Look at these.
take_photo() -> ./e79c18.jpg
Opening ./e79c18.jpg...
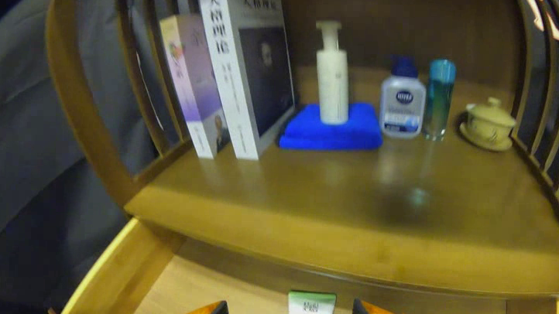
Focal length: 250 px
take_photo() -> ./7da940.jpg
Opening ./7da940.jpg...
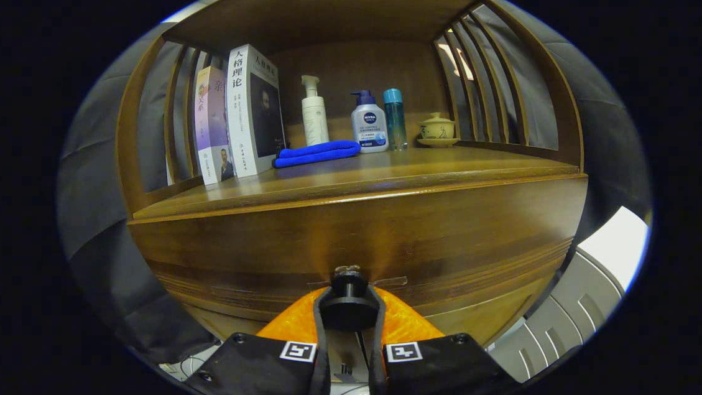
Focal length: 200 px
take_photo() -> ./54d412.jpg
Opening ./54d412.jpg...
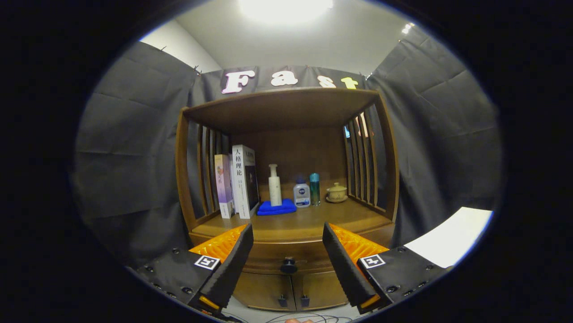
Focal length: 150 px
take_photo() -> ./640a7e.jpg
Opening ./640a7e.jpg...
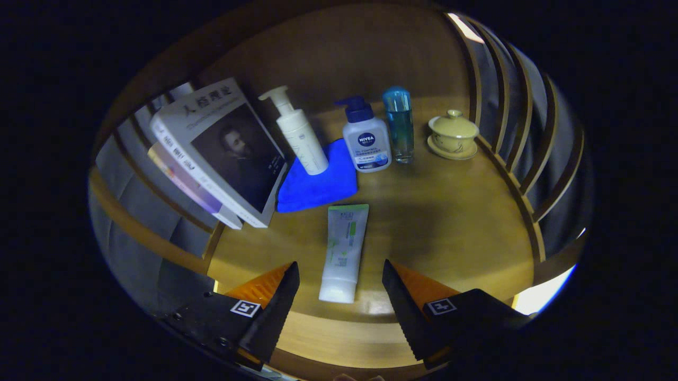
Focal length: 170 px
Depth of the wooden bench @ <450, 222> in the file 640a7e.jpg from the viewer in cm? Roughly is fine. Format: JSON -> {"result_cm": 19}
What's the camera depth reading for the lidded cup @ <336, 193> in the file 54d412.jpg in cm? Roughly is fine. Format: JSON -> {"result_cm": 54}
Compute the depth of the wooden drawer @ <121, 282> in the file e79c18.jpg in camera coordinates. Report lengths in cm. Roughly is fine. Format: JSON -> {"result_cm": 24}
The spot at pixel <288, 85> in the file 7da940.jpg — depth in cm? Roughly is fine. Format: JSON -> {"result_cm": 42}
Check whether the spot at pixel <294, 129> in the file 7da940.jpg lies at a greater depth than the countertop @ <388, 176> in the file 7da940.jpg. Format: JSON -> {"result": true}
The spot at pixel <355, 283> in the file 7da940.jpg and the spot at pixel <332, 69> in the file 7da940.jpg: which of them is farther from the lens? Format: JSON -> {"result": "spot at pixel <332, 69> in the file 7da940.jpg"}
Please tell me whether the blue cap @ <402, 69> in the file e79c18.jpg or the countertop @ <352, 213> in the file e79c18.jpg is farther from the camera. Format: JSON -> {"result": "blue cap"}
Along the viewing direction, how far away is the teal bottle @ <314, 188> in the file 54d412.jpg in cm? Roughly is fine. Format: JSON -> {"result_cm": 55}
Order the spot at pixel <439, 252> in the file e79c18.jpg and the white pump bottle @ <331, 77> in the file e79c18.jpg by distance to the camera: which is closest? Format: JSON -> {"result": "spot at pixel <439, 252> in the file e79c18.jpg"}
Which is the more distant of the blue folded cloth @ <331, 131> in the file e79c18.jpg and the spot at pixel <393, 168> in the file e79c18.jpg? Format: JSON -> {"result": "blue folded cloth @ <331, 131> in the file e79c18.jpg"}
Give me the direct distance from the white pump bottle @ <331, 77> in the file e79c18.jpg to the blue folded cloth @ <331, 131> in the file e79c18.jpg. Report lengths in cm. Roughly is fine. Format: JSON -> {"result_cm": 9}
